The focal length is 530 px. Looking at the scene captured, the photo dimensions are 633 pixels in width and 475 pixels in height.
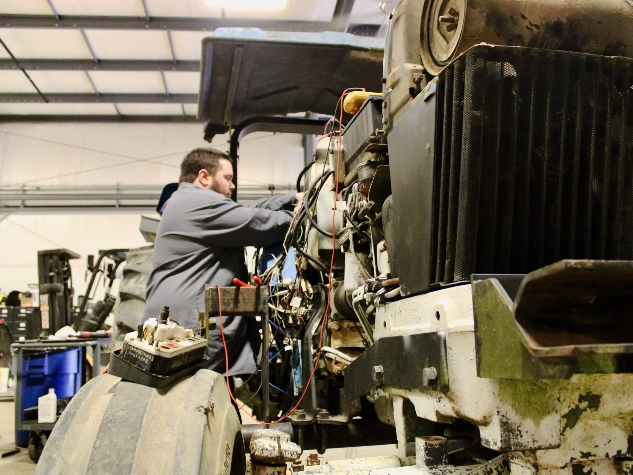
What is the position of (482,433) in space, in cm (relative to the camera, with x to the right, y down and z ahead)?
(34, 41, 110)

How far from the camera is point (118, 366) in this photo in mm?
1381

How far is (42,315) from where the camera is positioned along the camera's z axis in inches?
270

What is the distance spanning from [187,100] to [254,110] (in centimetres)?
774

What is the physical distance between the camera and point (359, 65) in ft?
9.41

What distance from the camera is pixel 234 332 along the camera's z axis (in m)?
2.68

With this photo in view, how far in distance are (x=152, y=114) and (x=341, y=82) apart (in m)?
9.51

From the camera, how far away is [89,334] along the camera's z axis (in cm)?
552

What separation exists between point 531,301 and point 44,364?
4.85 meters

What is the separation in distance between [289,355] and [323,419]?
635 millimetres

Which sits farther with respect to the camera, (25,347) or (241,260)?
(25,347)

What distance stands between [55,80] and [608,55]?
420 inches

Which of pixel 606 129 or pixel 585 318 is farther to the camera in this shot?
pixel 606 129

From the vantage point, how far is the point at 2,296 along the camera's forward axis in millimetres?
10017

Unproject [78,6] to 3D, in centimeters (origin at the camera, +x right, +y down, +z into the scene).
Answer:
(-352, -341, 785)

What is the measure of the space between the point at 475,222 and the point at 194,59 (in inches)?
358

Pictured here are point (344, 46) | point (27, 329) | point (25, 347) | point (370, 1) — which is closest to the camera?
point (344, 46)

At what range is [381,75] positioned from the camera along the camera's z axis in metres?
3.03

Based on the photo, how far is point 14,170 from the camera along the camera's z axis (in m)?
11.5

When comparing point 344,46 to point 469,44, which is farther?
point 344,46

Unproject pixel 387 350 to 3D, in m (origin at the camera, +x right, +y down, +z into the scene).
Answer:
(0.19, 0.30, 1.43)

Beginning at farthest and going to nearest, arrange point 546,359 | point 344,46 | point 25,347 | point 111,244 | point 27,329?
point 111,244, point 27,329, point 25,347, point 344,46, point 546,359

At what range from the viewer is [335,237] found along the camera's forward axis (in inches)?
84.5
